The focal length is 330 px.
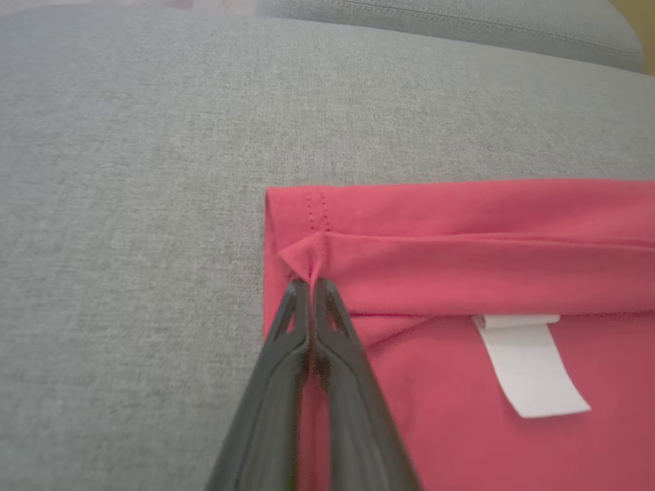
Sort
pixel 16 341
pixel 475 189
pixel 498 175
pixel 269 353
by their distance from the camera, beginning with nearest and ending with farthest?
pixel 269 353 → pixel 16 341 → pixel 475 189 → pixel 498 175

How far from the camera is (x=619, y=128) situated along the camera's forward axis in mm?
207

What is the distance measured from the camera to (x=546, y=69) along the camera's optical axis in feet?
0.82

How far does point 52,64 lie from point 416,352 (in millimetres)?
244

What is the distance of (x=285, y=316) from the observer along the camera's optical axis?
86 millimetres

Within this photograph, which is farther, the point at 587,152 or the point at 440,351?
the point at 587,152

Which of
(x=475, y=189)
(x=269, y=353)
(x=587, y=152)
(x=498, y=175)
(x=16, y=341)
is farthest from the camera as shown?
(x=587, y=152)

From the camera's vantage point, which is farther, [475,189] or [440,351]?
[475,189]

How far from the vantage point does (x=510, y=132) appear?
18.5cm

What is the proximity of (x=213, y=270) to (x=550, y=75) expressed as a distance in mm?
272

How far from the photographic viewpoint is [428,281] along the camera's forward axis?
0.365ft

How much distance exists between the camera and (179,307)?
0.11 metres

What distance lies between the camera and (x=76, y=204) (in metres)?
0.12

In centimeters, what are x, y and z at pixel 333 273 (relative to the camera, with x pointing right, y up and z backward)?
(0.2, -0.9, -10.7)

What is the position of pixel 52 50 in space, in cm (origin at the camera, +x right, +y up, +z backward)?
(-16.8, 12.0, -19.2)

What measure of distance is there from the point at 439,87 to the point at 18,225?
0.22 metres

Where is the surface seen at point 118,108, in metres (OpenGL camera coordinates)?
(-0.104, 0.068, -0.161)

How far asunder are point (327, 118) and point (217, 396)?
0.14 meters

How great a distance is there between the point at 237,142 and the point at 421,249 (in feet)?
0.32

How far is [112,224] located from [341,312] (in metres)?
0.09

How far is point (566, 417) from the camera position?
3.94 inches

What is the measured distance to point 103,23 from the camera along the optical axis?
222 millimetres

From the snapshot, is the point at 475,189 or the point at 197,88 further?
the point at 197,88
